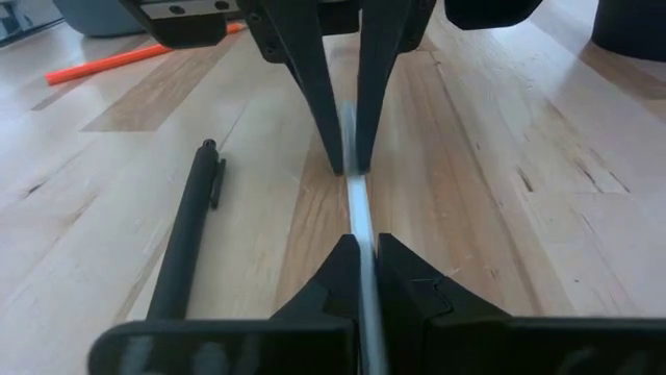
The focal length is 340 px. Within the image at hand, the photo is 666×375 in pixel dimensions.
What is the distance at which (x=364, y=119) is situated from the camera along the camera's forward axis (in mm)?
145

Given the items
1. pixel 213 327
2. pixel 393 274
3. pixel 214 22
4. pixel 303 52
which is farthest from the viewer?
pixel 214 22

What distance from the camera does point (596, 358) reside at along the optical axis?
0.036 meters

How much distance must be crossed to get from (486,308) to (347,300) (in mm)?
26

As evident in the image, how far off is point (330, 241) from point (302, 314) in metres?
0.096

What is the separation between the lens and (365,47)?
0.133 m

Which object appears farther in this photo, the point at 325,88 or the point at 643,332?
the point at 325,88

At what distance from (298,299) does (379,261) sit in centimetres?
4.0

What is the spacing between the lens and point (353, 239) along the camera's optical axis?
0.341ft

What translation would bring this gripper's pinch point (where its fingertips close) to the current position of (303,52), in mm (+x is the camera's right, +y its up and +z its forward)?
(-22, 72, 22)

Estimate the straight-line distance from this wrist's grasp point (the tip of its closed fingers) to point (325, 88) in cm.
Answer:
6.6

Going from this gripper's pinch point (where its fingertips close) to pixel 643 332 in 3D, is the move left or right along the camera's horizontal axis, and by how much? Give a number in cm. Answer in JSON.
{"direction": "right", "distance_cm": 2.2}

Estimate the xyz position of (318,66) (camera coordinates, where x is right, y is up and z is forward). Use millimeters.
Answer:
(-6, 48, 133)

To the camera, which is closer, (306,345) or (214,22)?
(306,345)

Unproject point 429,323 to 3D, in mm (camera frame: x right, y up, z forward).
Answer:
(17, -24, 61)

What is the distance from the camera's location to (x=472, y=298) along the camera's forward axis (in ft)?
0.215

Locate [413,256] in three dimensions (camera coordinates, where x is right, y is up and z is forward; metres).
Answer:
(0.021, -0.018, 0.088)

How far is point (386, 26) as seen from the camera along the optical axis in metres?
0.129

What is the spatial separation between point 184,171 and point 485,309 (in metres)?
0.189

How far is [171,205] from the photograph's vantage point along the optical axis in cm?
18.2

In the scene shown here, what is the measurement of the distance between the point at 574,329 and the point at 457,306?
0.028m

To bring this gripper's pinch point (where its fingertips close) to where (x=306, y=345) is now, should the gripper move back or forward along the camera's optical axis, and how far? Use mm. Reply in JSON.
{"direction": "back", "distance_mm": 74}

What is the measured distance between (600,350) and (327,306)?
40 millimetres

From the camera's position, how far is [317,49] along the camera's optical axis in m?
0.132

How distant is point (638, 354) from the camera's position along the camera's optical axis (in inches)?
1.42

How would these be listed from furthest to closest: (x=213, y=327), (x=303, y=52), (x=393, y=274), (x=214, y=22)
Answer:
1. (x=214, y=22)
2. (x=303, y=52)
3. (x=393, y=274)
4. (x=213, y=327)

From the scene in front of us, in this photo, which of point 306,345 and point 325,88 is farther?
point 325,88
